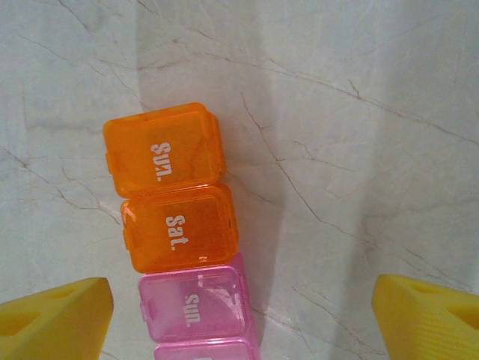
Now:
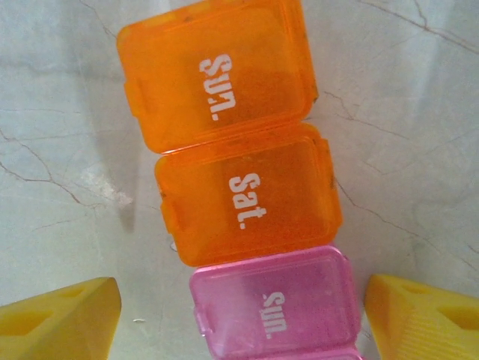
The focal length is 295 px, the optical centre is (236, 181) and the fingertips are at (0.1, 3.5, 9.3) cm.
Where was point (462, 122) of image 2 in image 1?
[391, 159]
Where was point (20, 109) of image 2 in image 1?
[79, 158]
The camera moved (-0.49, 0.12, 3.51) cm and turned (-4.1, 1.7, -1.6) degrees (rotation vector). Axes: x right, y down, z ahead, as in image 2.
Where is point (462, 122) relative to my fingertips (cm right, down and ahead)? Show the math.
Same point in image 1: (391, 159)
Lens distortion: small
Corrected for the turn = (391, 159) rotated by (4.1, -1.7, 1.6) degrees = (382, 142)
Disparity in x = 382 - 462 = -80 px
Pixels from centre = 382 - 236 = 146 px
Depth = (focal length · move right - pixels from centre · move ahead) / disparity = (295 · (-0.49) - 146 · 3.51) / (-80) = (-144.55 - 512.46) / (-80) = -657.01 / (-80) = 8.2 cm
Right of the camera = (x - centre x) · depth / focal length = (462 - 236) · 8.2 / 295 = 6.3 cm
Down from the camera = (y - centre y) · depth / focal length = (122 - 181) · 8.2 / 295 = -1.6 cm
From the fingertips = (right, down, depth) - fingertips = (6.3, -1.6, 8.2) - (0.1, 3.5, 9.3) = (6.2, -5.1, -1.1) cm
Would closing now pinch that exact spot? no
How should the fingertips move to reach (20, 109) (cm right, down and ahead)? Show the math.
Same point in image 1: (79, 158)
Lens distortion: small
Corrected for the turn = (79, 158) rotated by (4.1, -1.7, 1.6) degrees = (67, 131)
Disparity in x = 67 - 20 = 47 px
Pixels from centre = 67 - 236 = -169 px
Depth = (focal length · move right - pixels from centre · move ahead) / disparity = (295 · (-0.49) - (-169) · 3.51) / 47 = (-144.55 - (-593.19)) / 47 = 448.64 / 47 = 9.5 cm
Right of the camera = (x - centre x) · depth / focal length = (20 - 236) · 9.5 / 295 = -7.0 cm
Down from the camera = (y - centre y) · depth / focal length = (109 - 181) · 9.5 / 295 = -2.3 cm
From the fingertips = (right, down, depth) - fingertips = (-7.0, -2.3, 9.5) - (0.1, 3.5, 9.3) = (-7.1, -5.8, 0.2) cm
Would closing now pinch that exact spot? no
